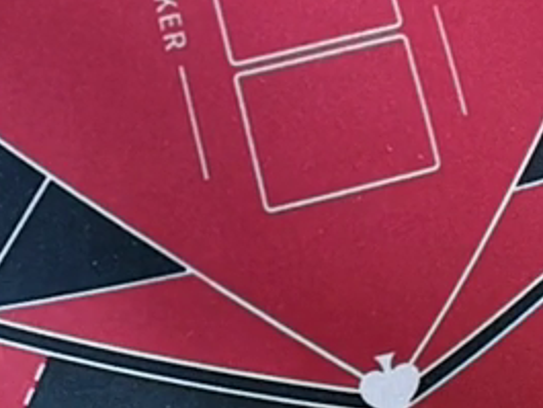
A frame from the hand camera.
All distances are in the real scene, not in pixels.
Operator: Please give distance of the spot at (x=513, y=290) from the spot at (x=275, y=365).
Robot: That's roughly 6.4 centimetres.
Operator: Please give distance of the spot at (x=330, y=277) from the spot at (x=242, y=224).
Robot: That's roughly 2.6 centimetres.
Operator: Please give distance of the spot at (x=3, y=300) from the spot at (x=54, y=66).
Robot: That's roughly 6.2 centimetres.
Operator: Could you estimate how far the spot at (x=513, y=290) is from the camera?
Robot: The camera is 17.5 centimetres from the spot at (x=513, y=290).
